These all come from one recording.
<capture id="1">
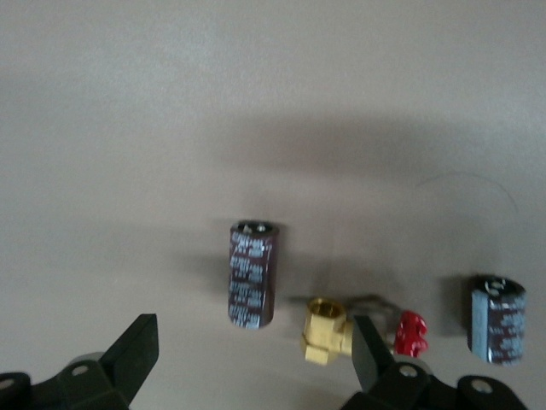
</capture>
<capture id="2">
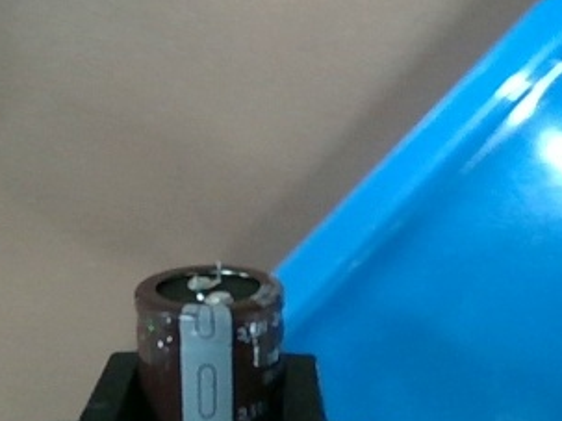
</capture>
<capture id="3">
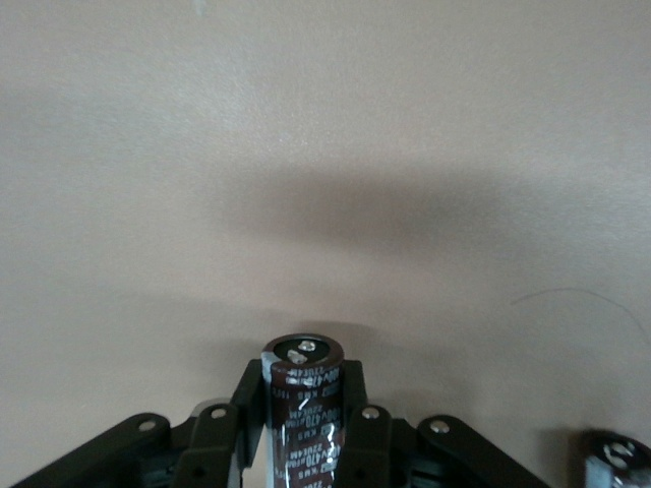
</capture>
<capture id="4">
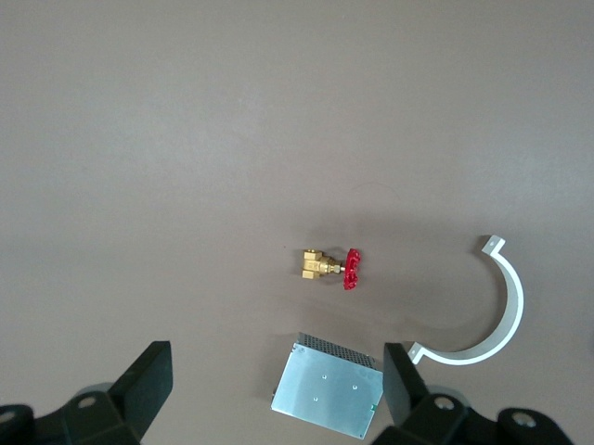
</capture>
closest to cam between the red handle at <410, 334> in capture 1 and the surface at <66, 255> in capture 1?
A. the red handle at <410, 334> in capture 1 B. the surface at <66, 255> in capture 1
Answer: A
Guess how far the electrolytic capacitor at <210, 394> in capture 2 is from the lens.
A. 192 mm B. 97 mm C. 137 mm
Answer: C
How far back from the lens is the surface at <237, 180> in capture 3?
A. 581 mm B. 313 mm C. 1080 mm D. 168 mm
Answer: D
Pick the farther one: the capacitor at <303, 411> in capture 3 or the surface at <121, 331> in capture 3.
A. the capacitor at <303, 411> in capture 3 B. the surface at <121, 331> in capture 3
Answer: B
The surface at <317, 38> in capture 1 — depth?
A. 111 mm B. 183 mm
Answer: B
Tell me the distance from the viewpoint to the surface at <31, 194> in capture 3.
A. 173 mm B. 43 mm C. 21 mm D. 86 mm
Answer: A
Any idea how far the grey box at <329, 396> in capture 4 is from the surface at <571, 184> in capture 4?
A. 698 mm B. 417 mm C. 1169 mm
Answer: B
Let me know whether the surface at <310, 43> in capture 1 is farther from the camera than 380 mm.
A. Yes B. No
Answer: B
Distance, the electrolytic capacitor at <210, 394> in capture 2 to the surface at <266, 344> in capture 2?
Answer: 14 mm
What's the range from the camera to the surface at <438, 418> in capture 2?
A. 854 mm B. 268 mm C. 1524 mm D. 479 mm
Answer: B
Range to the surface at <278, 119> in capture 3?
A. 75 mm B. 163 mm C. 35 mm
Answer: B
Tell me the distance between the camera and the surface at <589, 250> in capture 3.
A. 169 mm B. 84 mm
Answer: A
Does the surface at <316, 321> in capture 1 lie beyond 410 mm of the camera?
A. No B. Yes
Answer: A
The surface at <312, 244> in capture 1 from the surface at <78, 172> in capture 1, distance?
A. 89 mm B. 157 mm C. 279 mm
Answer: B
